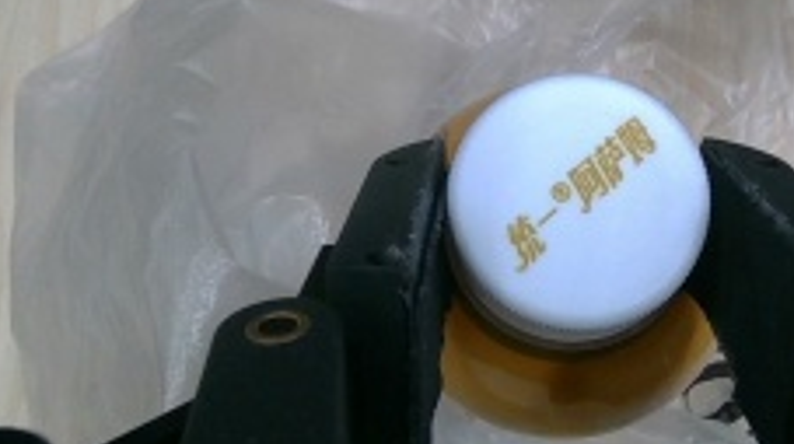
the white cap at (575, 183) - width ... 30 mm
